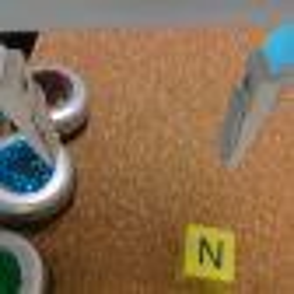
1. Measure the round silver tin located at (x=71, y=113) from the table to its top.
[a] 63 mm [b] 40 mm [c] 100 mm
b
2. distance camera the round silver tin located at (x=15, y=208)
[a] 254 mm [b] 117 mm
a
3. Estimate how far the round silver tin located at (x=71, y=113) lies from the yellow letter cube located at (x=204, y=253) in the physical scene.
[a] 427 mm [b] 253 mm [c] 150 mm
c
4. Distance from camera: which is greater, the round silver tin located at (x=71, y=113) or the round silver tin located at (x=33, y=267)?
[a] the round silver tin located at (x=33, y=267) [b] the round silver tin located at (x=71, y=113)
b
